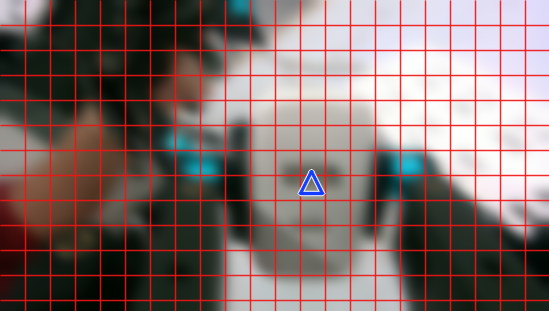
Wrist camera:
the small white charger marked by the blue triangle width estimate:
3.5cm
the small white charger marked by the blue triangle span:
6.0cm
